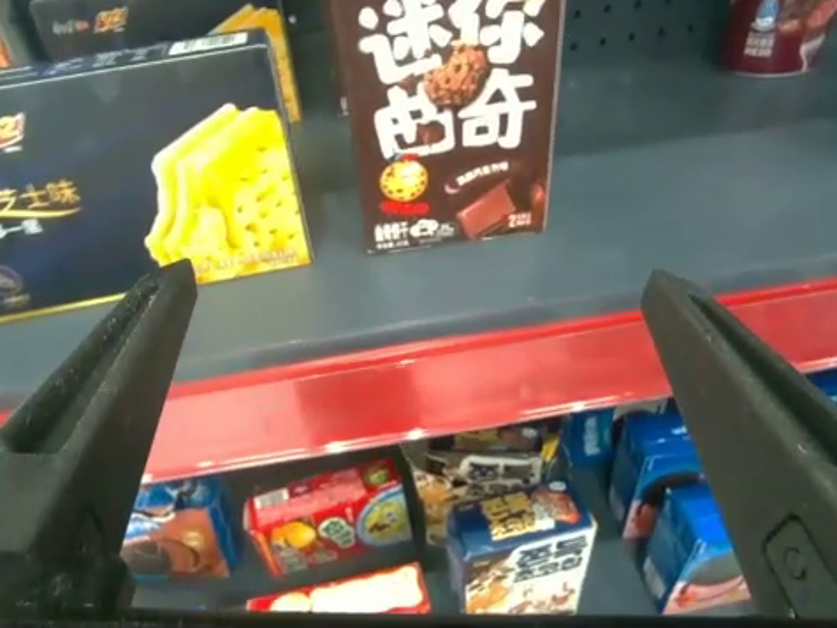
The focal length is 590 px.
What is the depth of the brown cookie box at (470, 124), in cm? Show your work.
True size ≈ 9.2 cm
Edge pixels: (350, 124), (554, 124)
Size in pixels = 554 − 350 = 204 px
Distance = focal length × true size ÷ size in pixels = 590 × 9.2 ÷ 204 = 26.6 cm
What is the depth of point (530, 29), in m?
0.236
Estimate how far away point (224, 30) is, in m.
0.393
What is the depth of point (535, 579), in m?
0.480
